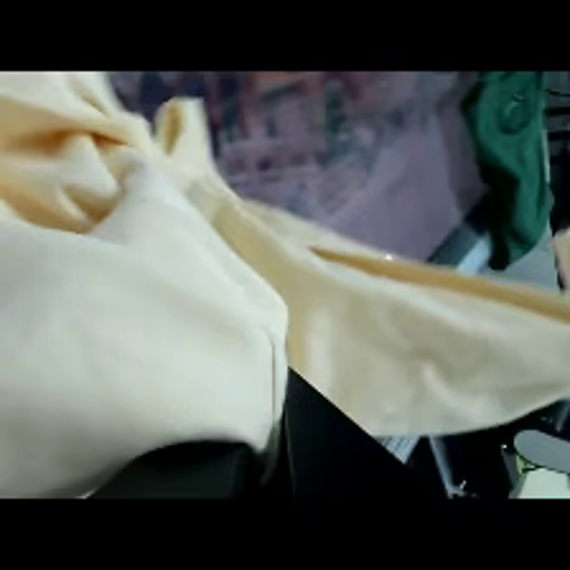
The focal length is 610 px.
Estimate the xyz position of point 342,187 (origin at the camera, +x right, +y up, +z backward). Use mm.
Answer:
(74, 105, -594)

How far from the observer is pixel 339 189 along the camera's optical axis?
59.1 cm

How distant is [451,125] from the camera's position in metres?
0.764

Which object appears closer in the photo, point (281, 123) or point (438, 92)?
point (281, 123)

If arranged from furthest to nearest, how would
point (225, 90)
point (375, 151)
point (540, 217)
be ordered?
point (540, 217), point (375, 151), point (225, 90)

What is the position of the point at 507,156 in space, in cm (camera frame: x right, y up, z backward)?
(32.0, 18.3, -80.8)

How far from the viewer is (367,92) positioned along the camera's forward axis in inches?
24.13

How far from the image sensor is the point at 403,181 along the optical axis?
0.694 metres

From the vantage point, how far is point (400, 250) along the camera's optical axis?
2.338 ft

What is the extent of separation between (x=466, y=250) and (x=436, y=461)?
292mm

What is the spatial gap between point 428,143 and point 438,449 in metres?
0.368

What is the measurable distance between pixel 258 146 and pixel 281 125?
35 mm

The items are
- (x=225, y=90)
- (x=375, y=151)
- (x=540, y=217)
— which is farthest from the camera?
(x=540, y=217)

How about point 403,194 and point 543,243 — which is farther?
point 543,243

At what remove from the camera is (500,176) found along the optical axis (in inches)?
32.76

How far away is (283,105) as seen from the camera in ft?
1.686

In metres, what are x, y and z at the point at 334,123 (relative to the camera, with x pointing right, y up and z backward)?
(0.065, 0.161, -0.573)

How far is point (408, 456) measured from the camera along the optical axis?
701 millimetres

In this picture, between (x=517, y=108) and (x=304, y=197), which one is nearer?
(x=304, y=197)

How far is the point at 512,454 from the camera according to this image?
2.357ft

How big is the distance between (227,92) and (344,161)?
167mm

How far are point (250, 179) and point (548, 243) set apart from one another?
799mm

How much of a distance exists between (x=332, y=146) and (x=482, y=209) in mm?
383
